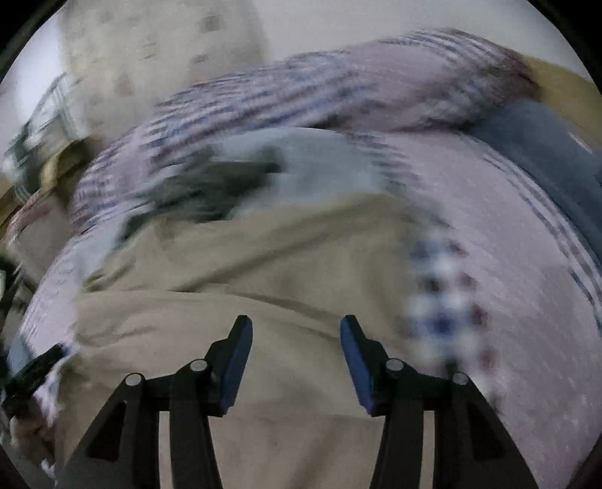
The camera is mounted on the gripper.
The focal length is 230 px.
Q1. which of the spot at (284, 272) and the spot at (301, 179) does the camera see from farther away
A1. I'd go with the spot at (301, 179).

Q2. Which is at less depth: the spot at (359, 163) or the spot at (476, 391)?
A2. The spot at (476, 391) is closest.

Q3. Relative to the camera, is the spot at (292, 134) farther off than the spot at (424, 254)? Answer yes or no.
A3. yes

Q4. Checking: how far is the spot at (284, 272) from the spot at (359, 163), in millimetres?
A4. Roughly 195 millimeters.

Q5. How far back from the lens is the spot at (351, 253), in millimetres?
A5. Roughly 225 millimeters.

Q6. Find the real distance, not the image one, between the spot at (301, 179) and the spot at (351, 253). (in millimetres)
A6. About 161 millimeters apart.

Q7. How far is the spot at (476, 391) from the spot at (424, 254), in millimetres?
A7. About 223 millimeters.

